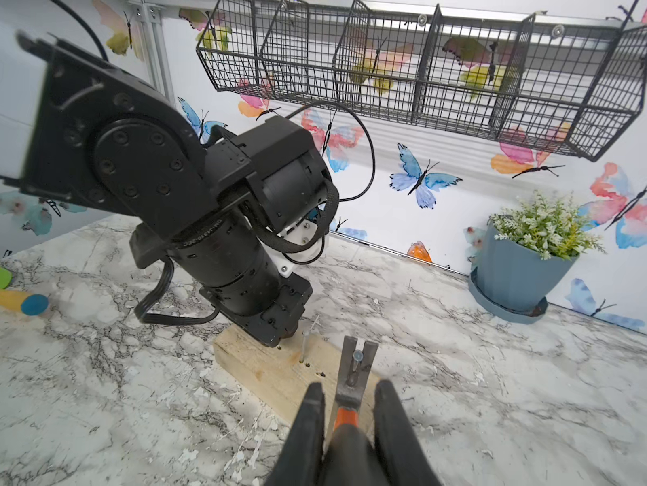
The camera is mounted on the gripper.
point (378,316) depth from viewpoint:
435 mm
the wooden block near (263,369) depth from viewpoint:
299 mm
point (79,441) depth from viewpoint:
282 mm
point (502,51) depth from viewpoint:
394 mm
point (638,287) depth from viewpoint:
441 mm
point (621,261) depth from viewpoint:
439 mm
